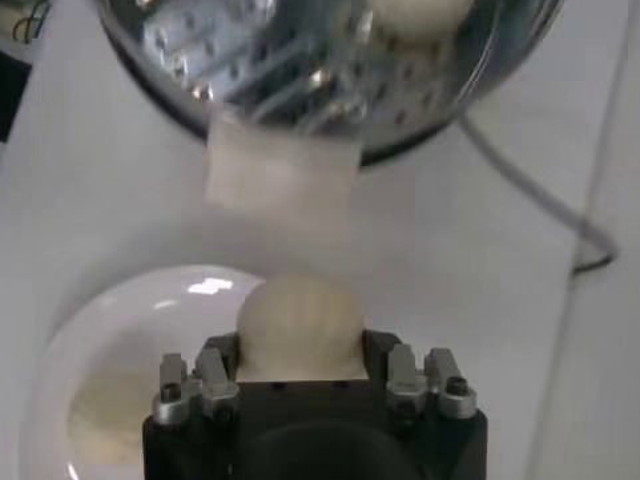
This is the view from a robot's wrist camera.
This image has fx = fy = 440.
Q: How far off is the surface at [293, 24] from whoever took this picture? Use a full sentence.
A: Seen from the camera, the surface at [293, 24] lies at a depth of 30.6 cm.
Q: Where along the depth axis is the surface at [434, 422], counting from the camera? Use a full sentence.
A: The image puts the surface at [434, 422] at a depth of 14.3 cm.
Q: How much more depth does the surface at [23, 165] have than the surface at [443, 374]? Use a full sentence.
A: Along the optical axis, the surface at [23, 165] is offset behind the surface at [443, 374] by 24.0 cm.
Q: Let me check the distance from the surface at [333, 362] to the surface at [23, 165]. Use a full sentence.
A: The estimated distance from the surface at [23, 165] to the surface at [333, 362] is 37.2 cm.
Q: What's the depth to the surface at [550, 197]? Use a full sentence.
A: From the lens, the surface at [550, 197] is about 49.2 cm away.
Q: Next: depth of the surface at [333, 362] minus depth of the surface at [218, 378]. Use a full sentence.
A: The difference in camera distance, the surface at [333, 362] minus the surface at [218, 378], is 7.4 cm.
